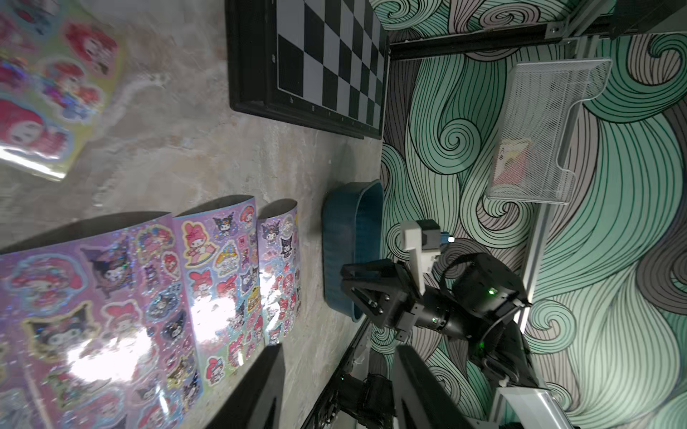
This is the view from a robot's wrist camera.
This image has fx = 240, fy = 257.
Find the distance between the spot at pixel column 251, row 125 and the spot at pixel column 79, row 97.
A: 29 cm
B: 19 cm
C: 43 cm
D: 13 cm
Answer: D
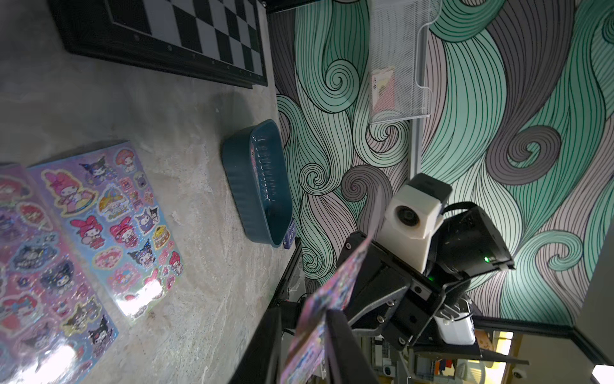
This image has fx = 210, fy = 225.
Find the distance between the spot at pixel column 128, row 75 and the spot at pixel column 407, row 274.
A: 19 cm
B: 35 cm
C: 66 cm
Answer: B
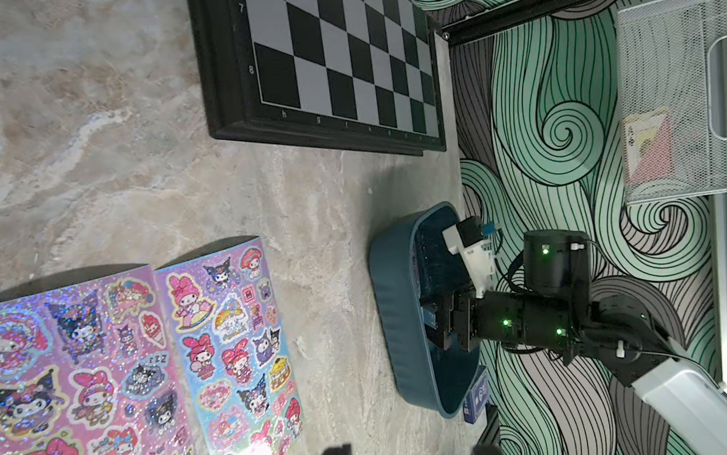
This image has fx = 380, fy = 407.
Find the distance between the spot at pixel column 106, row 277 and the spot at pixel column 616, row 122.
A: 74 cm
B: 113 cm
Answer: A
